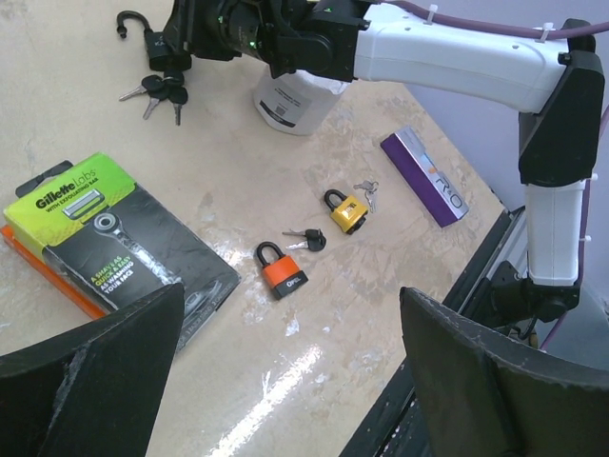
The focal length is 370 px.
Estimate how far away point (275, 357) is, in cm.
42.7
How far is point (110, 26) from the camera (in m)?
0.50
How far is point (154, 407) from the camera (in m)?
0.12
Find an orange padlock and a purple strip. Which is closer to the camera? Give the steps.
Orange padlock: pixel (284, 276), depth ≈ 44.8 cm
Purple strip: pixel (396, 151), depth ≈ 65.2 cm
Depths: 44.8 < 65.2
Closer to the camera: orange padlock
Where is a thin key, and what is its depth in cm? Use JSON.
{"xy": [159, 95], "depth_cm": 48.6}
